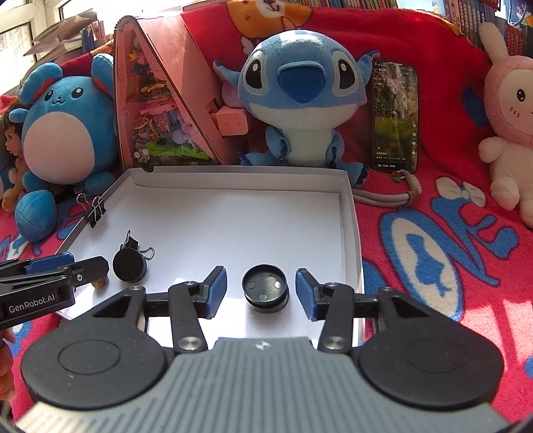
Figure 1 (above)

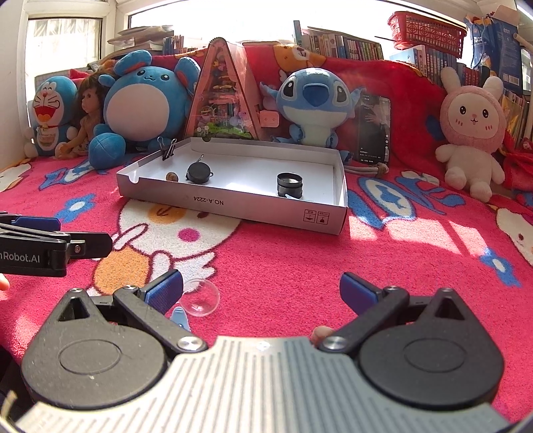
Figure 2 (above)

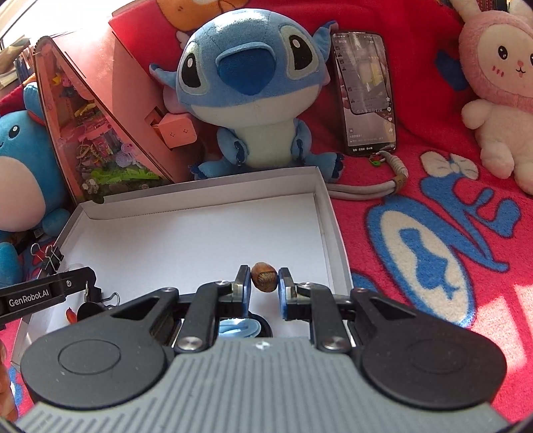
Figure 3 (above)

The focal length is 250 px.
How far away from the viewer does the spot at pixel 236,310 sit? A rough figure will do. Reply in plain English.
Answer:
Its depth is about 4 inches.
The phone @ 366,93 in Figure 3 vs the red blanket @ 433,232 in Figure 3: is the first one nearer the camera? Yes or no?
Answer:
no
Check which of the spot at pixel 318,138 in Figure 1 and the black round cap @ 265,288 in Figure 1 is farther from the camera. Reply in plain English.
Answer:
The spot at pixel 318,138 in Figure 1 is more distant.
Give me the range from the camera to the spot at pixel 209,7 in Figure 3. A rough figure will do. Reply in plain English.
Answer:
Estimated at 8 inches.
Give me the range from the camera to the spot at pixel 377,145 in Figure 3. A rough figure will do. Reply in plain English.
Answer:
11 inches or so.
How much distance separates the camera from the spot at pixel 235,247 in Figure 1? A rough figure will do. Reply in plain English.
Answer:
Estimated at 9 inches.
